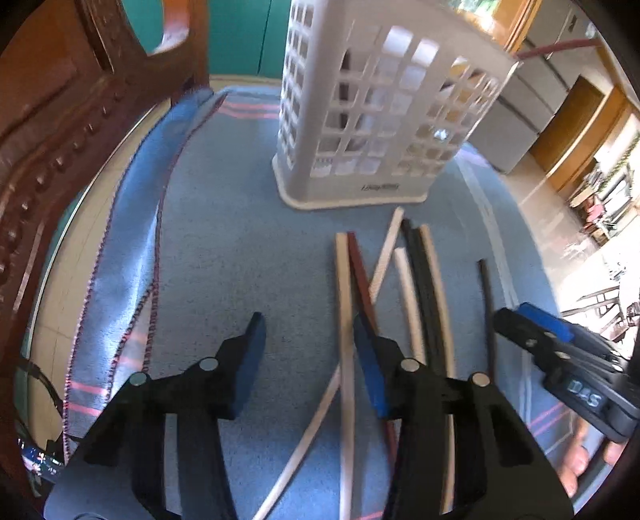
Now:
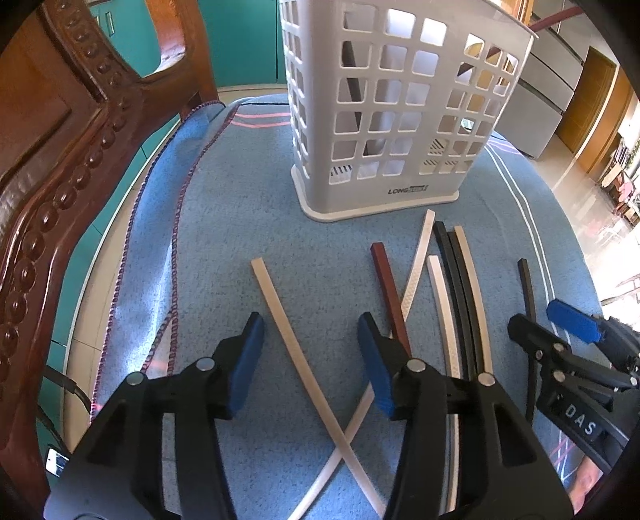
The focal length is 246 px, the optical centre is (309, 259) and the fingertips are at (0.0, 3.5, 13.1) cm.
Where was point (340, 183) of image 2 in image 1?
[320, 176]
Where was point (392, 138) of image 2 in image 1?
[372, 139]
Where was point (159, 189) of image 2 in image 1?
[144, 167]
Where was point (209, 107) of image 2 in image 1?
[199, 92]
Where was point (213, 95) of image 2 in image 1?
[204, 81]
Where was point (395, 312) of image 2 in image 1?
[364, 298]
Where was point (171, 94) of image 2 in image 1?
[170, 74]
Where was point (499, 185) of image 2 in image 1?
[465, 191]
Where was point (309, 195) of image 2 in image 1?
[289, 184]
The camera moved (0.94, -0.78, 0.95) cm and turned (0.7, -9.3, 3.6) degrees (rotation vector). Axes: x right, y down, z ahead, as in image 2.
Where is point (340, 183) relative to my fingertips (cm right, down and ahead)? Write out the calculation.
Match in image 1: (320, 176)
Lens distortion: small
With the camera's turn undone = (320, 176) rotated by (-0.7, 9.3, -3.6) degrees = (355, 176)
Shift in x = 355 - 340 = 15 px
Pixels from centre = 355 - 309 = 46 px
Depth = (focal length * move right - pixels from centre * move ahead) / shift = (246 * 0.94 - 46 * 0.95) / 15 = (231.24 - 43.7) / 15 = 187.54 / 15 = 12.5 cm
Right of the camera = (x - centre x) * depth / focal length = (340 - 309) * 12.5 / 246 = 1.6 cm
Down from the camera = (y - centre y) * depth / focal length = (183 - 259) * 12.5 / 246 = -3.9 cm
Offset = (right, down, depth) - fingertips = (1.6, -3.9, 12.5) - (0.0, 3.5, 13.1) = (1.6, -7.4, -0.6) cm
Would the fingertips close on that exact spot? no
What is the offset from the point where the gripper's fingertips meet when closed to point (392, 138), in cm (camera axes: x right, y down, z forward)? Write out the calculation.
Match in image 1: (372, 139)
Lens distortion: too large to triangulate
Depth ~ 11.2 cm
Right of the camera ~ 4.3 cm
Down from the camera ~ -6.3 cm
Offset = (right, down, depth) - fingertips = (4.3, -6.3, 11.2) - (0.0, 3.5, 13.1) = (4.3, -9.8, -1.9) cm
Would the fingertips close on that exact spot? no
